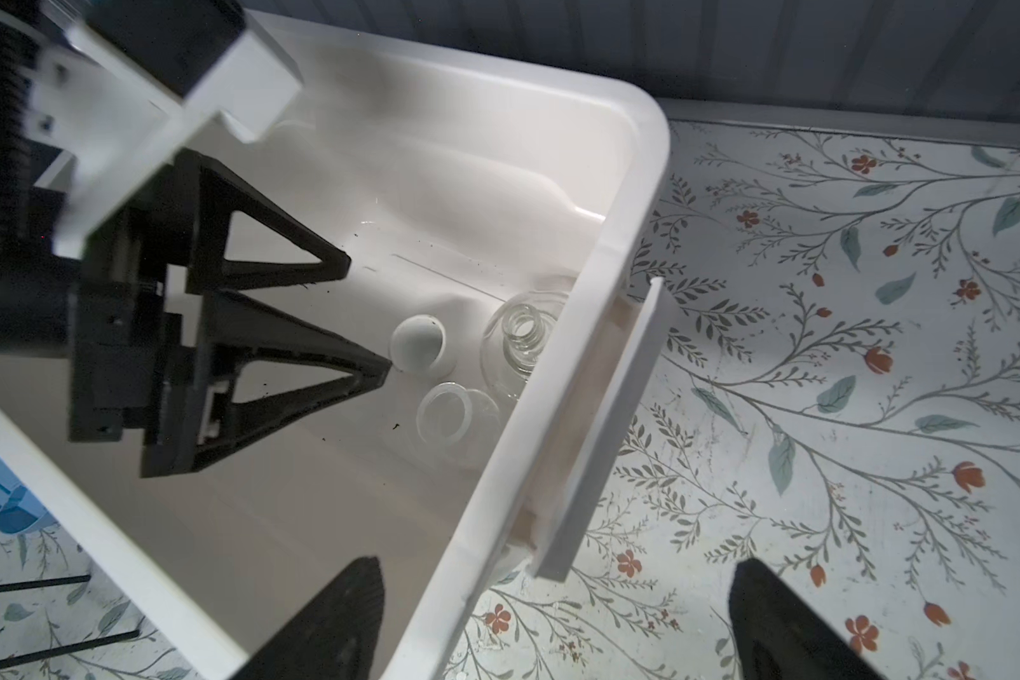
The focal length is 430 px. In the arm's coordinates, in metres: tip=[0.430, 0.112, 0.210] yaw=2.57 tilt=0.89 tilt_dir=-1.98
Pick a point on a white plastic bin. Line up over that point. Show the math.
White plastic bin: pixel (475, 171)
Spot straight below the gripper: (576, 569)
Gap right in the picture ≈ -0.061 m
Gap up in the picture ≈ 0.190 m
Picture right, in the arm's axes = (cos(yaw), sin(yaw)) = (cos(2.57), sin(2.57)) = (-0.841, 0.541)
Picture up, in the arm's axes = (-sin(yaw), cos(yaw)) = (-0.541, -0.841)
Move = gap right × picture right + gap up × picture up = -0.061 × (-0.841, 0.541) + 0.190 × (-0.541, -0.841) = (-0.051, -0.193) m
New position = tip + move = (0.430, 0.112) + (-0.051, -0.193) = (0.379, -0.081) m
Length of the move = √((-0.051)² + (-0.193)²) = 0.200 m
Lined up before the move (within 0.02 m)? 0.200 ≥ 0.02, so no
